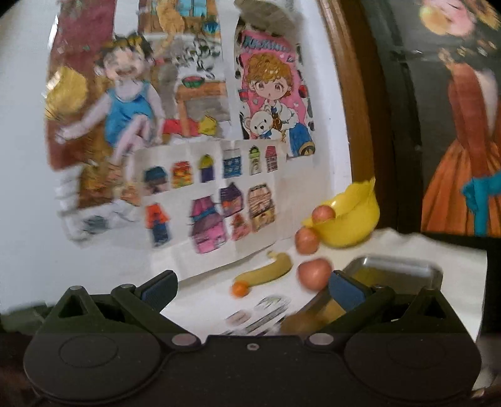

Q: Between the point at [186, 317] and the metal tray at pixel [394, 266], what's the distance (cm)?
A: Roughly 42.4 centimeters in a straight line.
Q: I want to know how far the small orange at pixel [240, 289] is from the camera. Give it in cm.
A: Roughly 43.0 centimeters.
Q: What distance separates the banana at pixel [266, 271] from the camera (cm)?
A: Approximately 46.5 centimeters.
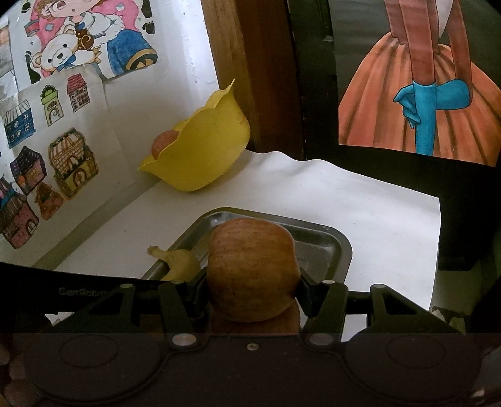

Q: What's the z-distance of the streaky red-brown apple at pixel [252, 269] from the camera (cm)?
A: About 10.5 centimeters from the camera.
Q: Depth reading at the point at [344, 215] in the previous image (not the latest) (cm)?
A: 48.1 centimeters.
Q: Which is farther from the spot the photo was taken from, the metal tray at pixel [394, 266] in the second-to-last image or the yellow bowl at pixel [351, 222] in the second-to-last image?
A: My answer is the yellow bowl.
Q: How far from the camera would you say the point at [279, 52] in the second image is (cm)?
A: The point at [279, 52] in the second image sits about 44.5 centimeters away.
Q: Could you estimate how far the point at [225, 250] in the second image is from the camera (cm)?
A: That's 11.2 centimeters.
